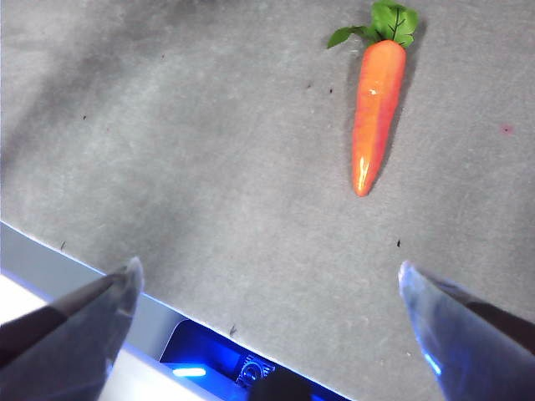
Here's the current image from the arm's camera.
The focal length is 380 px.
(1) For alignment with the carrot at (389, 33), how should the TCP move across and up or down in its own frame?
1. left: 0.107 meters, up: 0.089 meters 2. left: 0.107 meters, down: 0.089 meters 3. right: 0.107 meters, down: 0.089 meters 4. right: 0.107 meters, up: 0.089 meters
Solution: 4. right: 0.107 meters, up: 0.089 meters
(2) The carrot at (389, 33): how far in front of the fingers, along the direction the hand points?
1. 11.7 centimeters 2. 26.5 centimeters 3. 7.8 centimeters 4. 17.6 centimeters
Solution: 2. 26.5 centimeters
